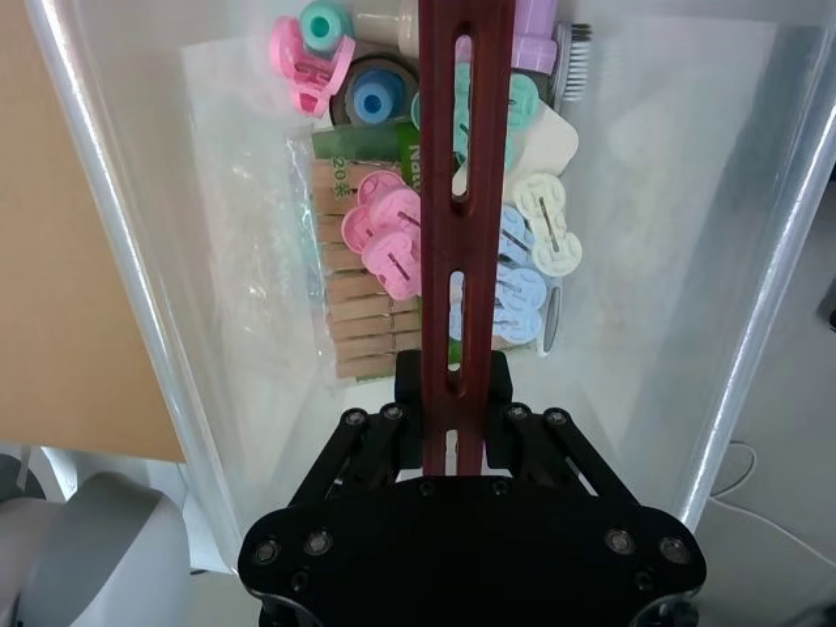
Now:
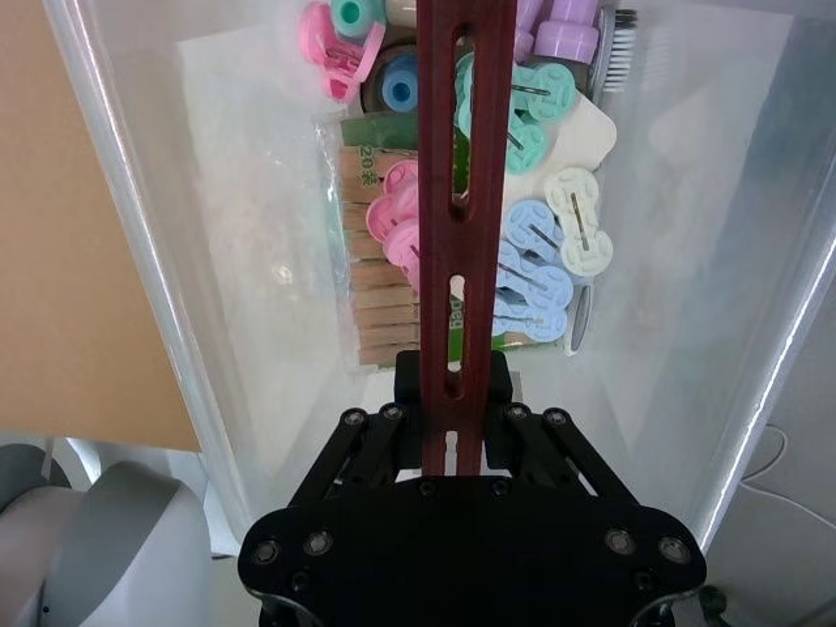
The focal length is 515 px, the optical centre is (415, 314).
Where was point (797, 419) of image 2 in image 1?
[764, 437]
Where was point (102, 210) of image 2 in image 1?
[98, 222]
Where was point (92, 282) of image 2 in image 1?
[83, 292]
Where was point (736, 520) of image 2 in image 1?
[706, 536]
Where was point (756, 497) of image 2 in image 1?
[727, 512]
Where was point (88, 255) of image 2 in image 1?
[81, 265]
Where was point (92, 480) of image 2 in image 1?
[66, 492]
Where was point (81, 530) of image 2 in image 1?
[59, 543]
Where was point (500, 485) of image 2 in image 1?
on the gripper
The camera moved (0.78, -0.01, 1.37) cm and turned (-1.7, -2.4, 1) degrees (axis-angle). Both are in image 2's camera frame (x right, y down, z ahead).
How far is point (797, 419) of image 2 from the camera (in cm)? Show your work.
Match in image 1: (764, 437)
Lens distortion: small
Corrected for the turn = (764, 437) rotated by (1.7, 2.4, -1) degrees = (796, 418)
Shift in x = 796 - 797 = -1 px, too small to triangulate
Estimated depth ≈ 101.1 cm
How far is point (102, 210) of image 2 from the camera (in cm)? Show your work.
Match in image 1: (98, 222)
Lens distortion: small
Corrected for the turn = (98, 222) rotated by (1.7, 2.4, -1) degrees = (124, 214)
Shift in x = 124 - 102 = 22 px
Pixels from centre = 124 - 415 = -291 px
Depth = (focal length · move right - pixels from centre · move ahead) / shift = (515 · 0.78 - (-291) · 1.37) / 22 = (401.7 - (-398.67)) / 22 = 800.37 / 22 = 36.4 cm
